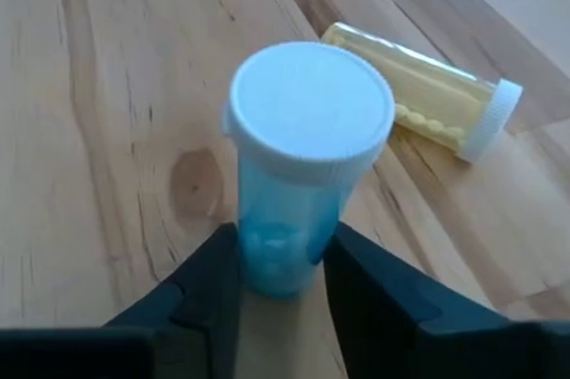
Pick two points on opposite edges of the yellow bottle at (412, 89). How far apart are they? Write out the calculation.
True size ~ 2.4 cm
Edges: (401, 124), (424, 56)
Size in the image = sqrt((424 - 401)**2 + (124 - 56)**2) = 72 px
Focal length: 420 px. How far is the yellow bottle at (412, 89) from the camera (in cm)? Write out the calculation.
Depth = focal length * true size / size in the image = 420 * 2.4 / 72 = 14.0 cm
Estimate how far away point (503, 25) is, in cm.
19.1
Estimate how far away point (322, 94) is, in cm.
6.7
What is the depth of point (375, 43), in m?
0.150
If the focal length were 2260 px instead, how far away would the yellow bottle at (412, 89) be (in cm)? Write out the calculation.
Depth = focal length * true size / size in the image = 2260 * 2.4 / 72 = 75.3 cm
